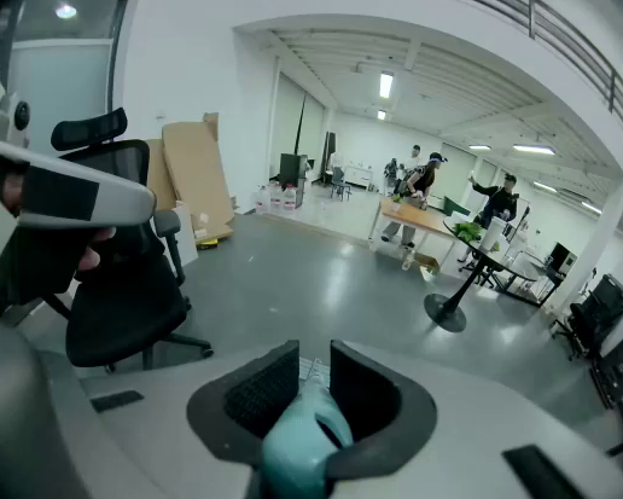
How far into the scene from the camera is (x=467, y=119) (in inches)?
104.66

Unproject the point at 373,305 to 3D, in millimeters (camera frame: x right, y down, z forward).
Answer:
(467, 422, 1298)

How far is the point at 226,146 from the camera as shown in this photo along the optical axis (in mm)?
1898

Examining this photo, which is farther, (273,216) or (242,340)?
(273,216)

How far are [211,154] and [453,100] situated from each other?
4.038m

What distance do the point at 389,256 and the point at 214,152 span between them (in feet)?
7.368

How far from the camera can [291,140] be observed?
3.498 m

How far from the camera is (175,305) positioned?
0.547 meters

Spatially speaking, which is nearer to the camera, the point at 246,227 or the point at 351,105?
the point at 246,227

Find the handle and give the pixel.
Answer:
(296,454)

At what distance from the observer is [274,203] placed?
3.011 metres

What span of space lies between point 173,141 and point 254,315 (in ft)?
5.374

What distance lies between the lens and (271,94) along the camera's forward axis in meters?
2.184

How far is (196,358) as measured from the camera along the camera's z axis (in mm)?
761

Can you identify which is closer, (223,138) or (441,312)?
(441,312)

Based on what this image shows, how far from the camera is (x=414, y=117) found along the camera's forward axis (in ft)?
12.386

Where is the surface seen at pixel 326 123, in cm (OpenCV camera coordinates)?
(39.5, -356.9, 457.1)

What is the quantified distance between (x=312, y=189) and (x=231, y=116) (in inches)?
120.77
